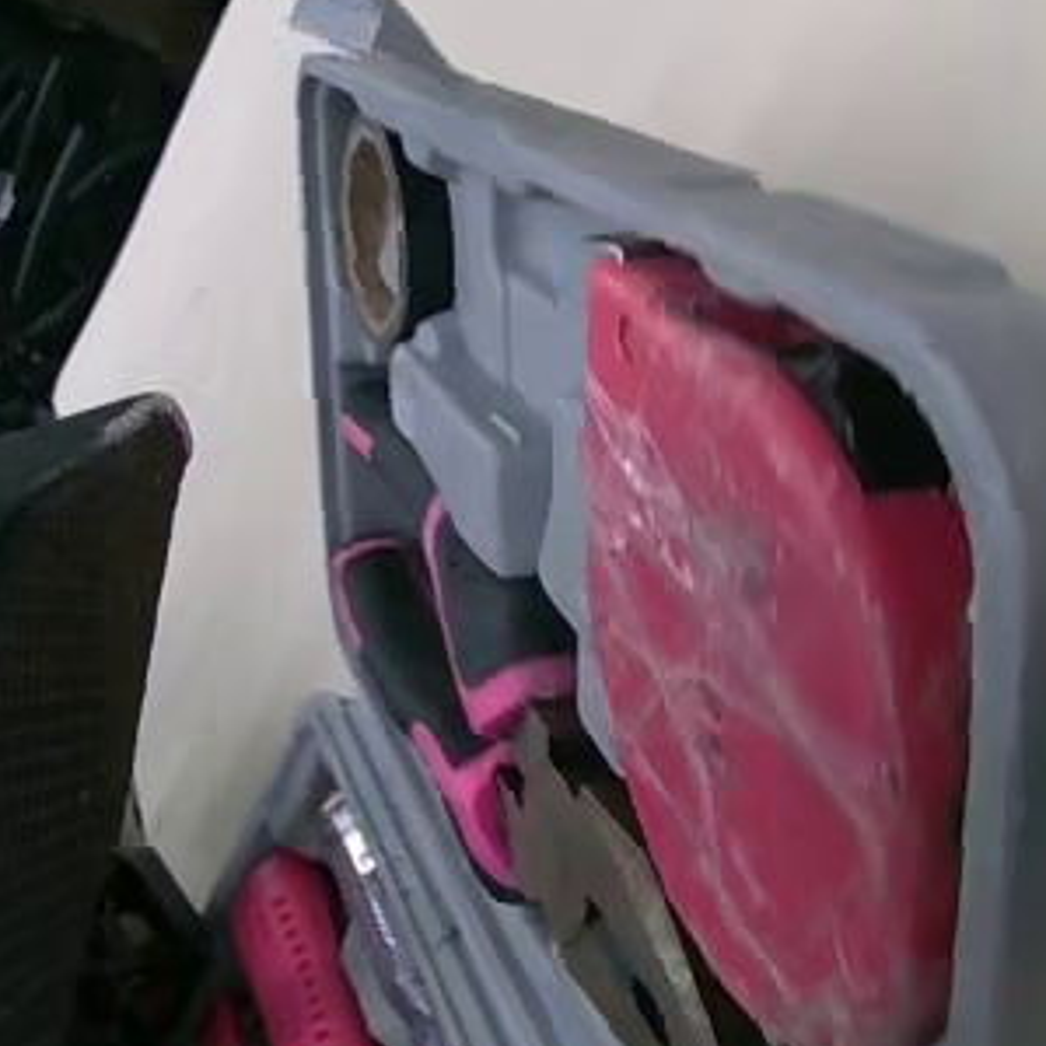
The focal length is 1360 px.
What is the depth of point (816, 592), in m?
0.08
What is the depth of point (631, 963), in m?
0.13
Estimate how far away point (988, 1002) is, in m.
0.08
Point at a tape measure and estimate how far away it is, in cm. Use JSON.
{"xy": [369, 232], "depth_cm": 17.8}
